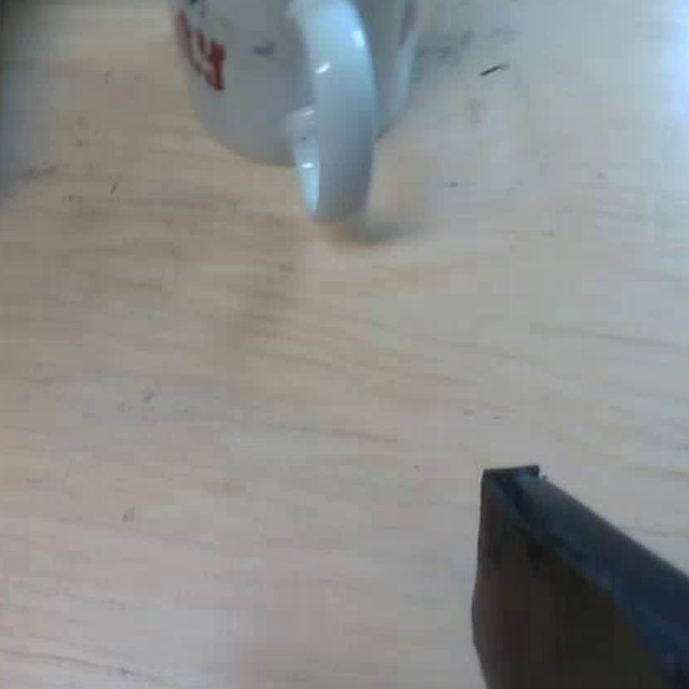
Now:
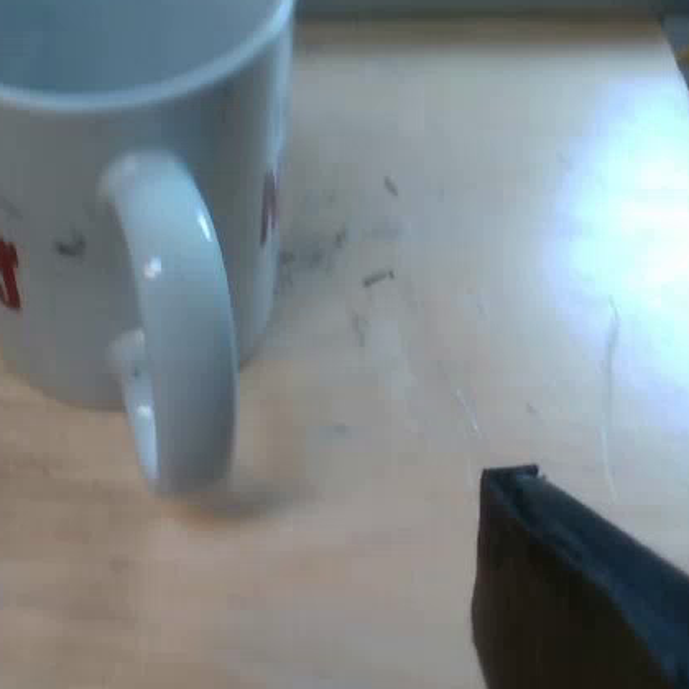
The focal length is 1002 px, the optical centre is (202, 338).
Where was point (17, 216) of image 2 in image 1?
[228, 25]
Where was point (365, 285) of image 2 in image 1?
[483, 74]
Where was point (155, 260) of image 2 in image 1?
[324, 64]
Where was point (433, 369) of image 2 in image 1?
[528, 142]
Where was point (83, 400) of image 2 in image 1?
[261, 158]
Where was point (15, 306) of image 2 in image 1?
[220, 88]
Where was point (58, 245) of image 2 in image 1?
[255, 48]
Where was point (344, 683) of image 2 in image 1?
[432, 354]
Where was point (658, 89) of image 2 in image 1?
out of view
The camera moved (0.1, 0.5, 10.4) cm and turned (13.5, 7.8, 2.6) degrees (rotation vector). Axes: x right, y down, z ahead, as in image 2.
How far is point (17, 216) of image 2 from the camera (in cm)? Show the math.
Same point in image 1: (228, 25)
Lens distortion: small
With the camera's turn undone = (228, 25) rotated by (-13.5, -7.8, -2.6) degrees = (84, 272)
Disparity in x = 84 − 17 = 67 px
Pixels from centre = 84 − 202 = -118 px
Depth = (focal length × move right − pixels from centre × move ahead) / disparity = (1002 × 0.1 − (-118) × 10.4) / 67 = (100.2 − (-1227.2)) / 67 = 1327.4 / 67 = 19.8 cm
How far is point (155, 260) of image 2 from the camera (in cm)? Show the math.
Same point in image 1: (324, 64)
Lens distortion: small
With the camera's turn undone = (324, 64) rotated by (-13.5, -7.8, -2.6) degrees = (178, 306)
Disparity in y = 306 − 260 = 46 px
Pixels from centre = 306 − 338 = -32 px
Depth = (focal length × move down − pixels from centre × move ahead) / disparity = (1002 × 0.5 − (-32) × 10.4) / 46 = (501 − (-332.8)) / 46 = 833.8 / 46 = 18.1 cm
